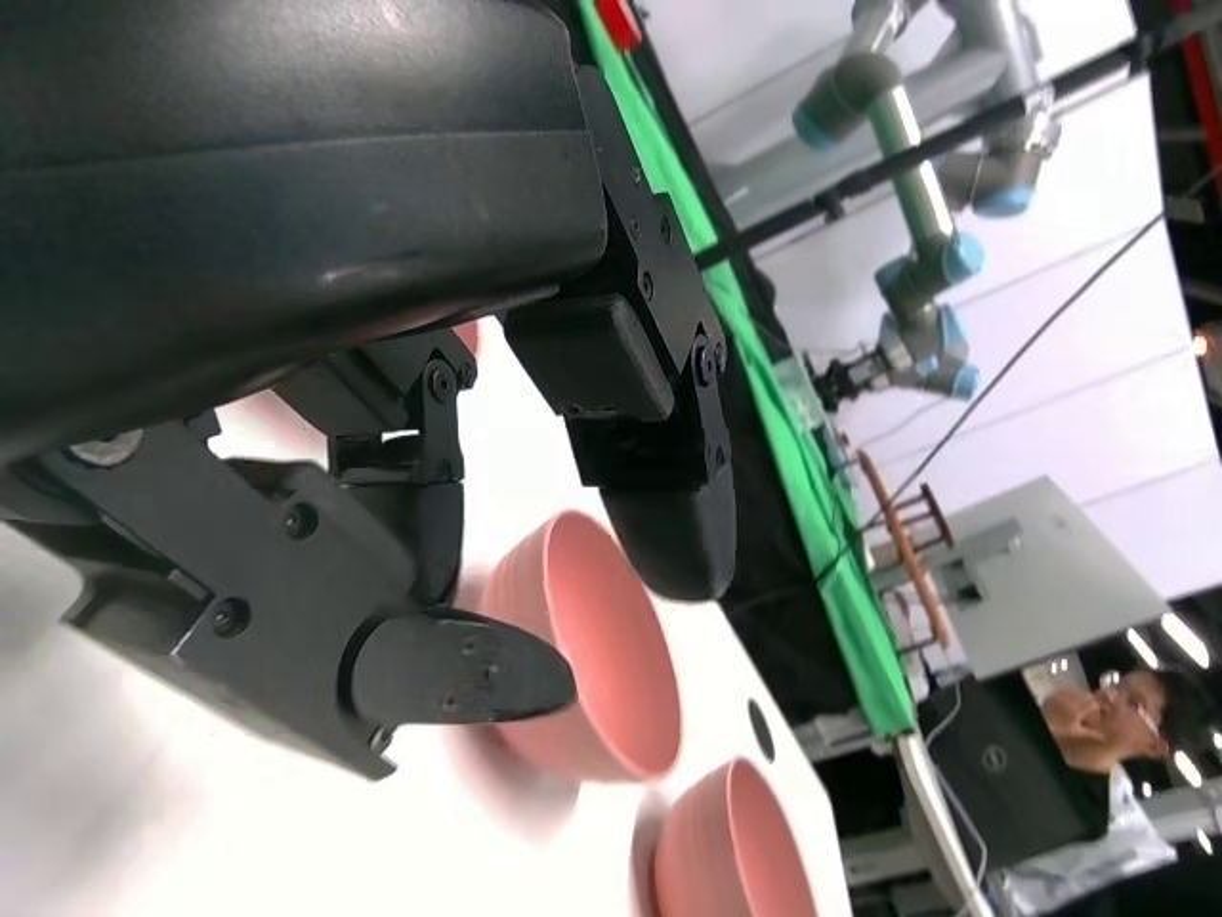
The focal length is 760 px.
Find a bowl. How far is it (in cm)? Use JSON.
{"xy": [566, 583], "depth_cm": 35.3}
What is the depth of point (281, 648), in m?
0.088
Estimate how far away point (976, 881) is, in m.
1.430
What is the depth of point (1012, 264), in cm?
204.8
